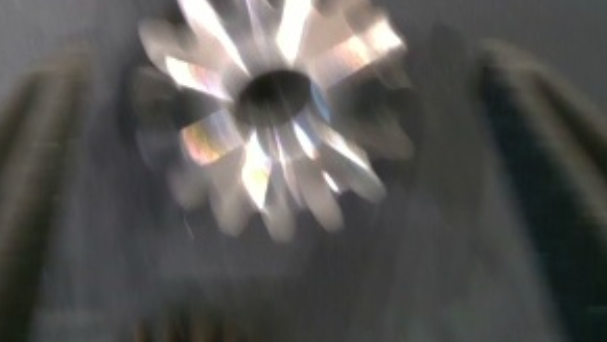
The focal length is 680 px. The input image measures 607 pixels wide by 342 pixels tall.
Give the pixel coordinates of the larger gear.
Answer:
(272, 92)

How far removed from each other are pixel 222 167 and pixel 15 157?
0.052 metres

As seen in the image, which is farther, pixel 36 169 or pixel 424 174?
pixel 424 174

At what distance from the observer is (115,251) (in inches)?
6.35

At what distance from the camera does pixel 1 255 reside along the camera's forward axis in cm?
7.6

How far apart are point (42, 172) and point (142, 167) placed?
0.065 meters

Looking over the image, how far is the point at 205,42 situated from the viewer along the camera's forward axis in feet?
0.424

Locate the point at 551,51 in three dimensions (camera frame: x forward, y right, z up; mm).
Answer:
(154, 54, 27)

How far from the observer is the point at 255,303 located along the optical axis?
17.2 centimetres

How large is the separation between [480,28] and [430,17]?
1.1 cm

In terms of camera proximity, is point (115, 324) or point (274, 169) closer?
point (274, 169)

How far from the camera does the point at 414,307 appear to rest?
17.9cm

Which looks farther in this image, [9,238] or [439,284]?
[439,284]

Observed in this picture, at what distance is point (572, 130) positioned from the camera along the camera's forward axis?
0.342 ft

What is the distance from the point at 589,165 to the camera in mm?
98

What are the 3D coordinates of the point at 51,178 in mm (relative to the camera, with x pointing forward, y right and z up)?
(90, -34, -1)

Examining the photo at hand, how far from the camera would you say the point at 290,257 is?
16.8cm
